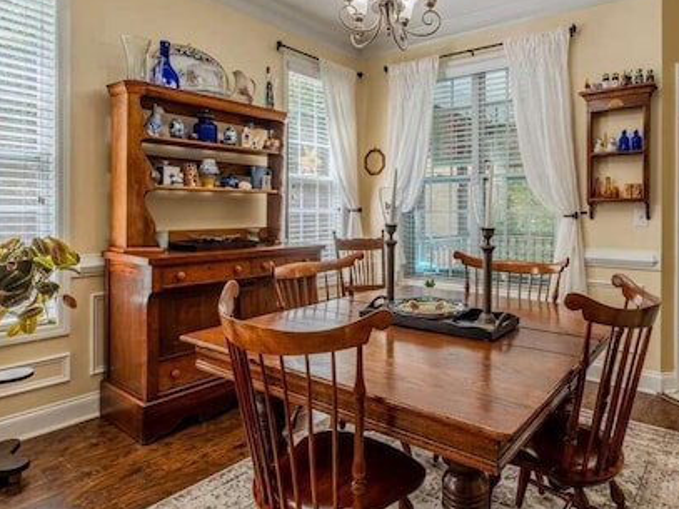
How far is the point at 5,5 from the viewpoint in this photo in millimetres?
2668

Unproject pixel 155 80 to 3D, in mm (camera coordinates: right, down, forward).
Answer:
(-1124, -1082, 3047)

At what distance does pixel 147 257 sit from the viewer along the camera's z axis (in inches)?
108

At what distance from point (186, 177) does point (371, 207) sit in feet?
6.50

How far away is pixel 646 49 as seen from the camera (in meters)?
3.16

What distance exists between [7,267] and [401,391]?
196 cm

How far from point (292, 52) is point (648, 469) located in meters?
3.83

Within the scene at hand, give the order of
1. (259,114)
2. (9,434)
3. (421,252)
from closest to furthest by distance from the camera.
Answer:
1. (9,434)
2. (259,114)
3. (421,252)

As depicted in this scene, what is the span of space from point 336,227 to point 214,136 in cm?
168

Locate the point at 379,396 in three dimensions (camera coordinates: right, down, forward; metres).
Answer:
(0.11, 0.37, 1.28)

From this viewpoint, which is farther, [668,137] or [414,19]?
[414,19]

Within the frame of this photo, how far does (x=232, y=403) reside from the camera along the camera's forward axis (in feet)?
10.6

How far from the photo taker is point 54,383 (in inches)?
117

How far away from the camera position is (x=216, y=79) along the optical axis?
3.38 m

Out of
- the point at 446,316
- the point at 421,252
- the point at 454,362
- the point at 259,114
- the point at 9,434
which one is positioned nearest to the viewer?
the point at 454,362

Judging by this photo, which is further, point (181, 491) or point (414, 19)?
point (414, 19)

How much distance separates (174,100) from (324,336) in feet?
7.95

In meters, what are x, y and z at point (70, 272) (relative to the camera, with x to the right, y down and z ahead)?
(-1.56, 0.10, 2.99)

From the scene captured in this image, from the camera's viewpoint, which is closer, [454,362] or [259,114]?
[454,362]

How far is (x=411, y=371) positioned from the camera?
4.77 ft

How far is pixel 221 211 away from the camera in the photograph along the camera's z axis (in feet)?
12.1

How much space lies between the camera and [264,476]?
137 cm

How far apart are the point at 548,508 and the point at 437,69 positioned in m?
3.51
